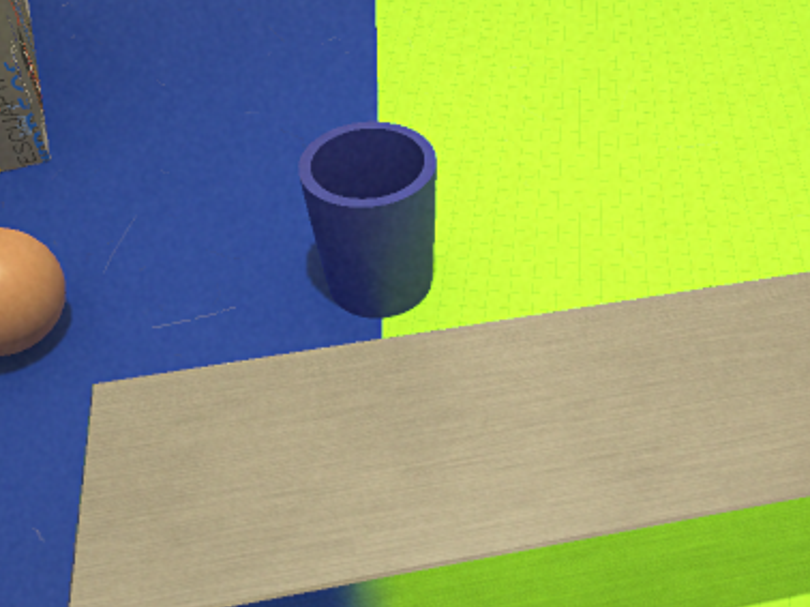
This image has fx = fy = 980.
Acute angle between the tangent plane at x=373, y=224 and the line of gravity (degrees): 3 deg
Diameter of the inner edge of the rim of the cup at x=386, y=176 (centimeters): 3.7 cm
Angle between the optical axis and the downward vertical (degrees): 44 deg
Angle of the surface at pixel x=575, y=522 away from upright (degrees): 90 deg
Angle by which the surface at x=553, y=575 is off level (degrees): 90 deg
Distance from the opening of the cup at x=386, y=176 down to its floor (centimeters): 4.9 cm
